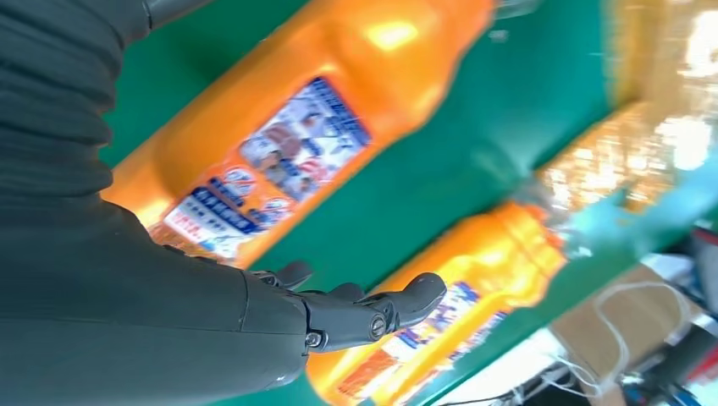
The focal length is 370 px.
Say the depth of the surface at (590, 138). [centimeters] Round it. 36 cm
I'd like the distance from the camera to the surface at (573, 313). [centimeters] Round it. 71 cm
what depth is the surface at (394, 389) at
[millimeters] 401 mm
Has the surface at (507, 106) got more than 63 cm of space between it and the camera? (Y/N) N
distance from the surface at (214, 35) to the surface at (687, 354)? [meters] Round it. 0.85 m
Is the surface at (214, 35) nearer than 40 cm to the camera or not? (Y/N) Y
